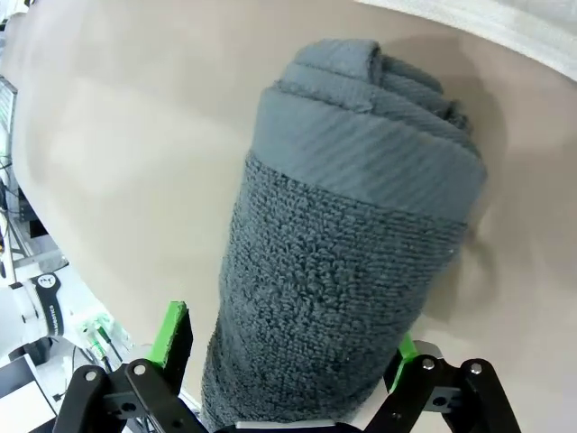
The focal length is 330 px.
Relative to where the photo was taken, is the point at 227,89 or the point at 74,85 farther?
the point at 74,85

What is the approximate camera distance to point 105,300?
30.7 centimetres

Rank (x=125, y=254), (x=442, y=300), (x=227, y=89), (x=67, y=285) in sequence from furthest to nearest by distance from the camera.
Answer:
1. (x=67, y=285)
2. (x=125, y=254)
3. (x=227, y=89)
4. (x=442, y=300)

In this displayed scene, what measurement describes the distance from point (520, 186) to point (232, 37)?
171 mm

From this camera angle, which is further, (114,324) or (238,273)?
(114,324)

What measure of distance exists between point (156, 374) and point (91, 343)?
60.4cm

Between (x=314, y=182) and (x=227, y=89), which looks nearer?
(x=314, y=182)

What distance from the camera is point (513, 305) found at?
0.12 meters

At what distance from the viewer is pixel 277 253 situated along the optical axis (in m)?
0.09

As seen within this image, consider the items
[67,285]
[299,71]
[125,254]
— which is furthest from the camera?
[67,285]

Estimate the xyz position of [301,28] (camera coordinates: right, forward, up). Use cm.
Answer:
(0.6, 14.9, 10.1)

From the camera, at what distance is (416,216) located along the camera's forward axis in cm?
8.0

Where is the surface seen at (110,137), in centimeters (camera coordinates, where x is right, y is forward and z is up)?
(-15.6, 24.9, 7.4)

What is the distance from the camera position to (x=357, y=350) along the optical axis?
0.296ft

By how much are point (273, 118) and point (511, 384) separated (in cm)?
16.4

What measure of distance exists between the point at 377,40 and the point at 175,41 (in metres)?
0.14

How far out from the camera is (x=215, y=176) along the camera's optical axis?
19.3 centimetres

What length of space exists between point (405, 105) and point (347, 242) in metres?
0.04

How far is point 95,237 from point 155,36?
203mm

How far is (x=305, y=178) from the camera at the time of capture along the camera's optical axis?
0.268ft

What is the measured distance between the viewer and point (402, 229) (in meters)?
0.08

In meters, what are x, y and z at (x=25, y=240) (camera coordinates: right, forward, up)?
(-1.378, 1.309, -0.092)

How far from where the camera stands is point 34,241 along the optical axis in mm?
1574
